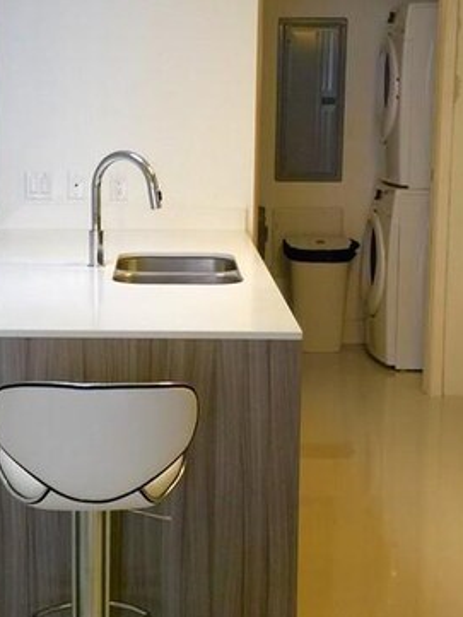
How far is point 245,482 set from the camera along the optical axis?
10.1 feet

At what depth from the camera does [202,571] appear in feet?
10.2

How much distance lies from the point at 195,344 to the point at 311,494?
5.58 feet

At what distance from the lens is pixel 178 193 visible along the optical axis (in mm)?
4704

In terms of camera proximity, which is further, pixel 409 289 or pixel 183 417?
pixel 409 289

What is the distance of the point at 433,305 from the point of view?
5885 mm

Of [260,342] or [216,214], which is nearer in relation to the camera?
[260,342]

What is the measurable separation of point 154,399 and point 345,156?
4763mm

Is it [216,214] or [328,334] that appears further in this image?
[328,334]

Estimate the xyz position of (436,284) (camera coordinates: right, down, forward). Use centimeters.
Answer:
(98, -12, 584)

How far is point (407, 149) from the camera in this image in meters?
6.26

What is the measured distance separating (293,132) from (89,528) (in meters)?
4.63

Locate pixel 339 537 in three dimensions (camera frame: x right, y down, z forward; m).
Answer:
(0.36, 0.78, 4.11)

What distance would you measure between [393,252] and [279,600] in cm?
344

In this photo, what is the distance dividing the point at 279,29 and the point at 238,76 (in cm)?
244

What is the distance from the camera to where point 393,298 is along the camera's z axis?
20.8 ft

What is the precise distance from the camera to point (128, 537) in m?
3.11

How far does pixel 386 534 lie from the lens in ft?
13.6

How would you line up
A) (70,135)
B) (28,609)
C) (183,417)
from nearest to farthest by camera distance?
(183,417) < (28,609) < (70,135)

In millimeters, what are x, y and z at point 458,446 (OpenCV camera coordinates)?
(958, 585, 5165)

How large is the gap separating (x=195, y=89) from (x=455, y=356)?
2.09 m

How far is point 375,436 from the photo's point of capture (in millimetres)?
5272

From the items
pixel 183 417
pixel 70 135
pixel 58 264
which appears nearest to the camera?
pixel 183 417
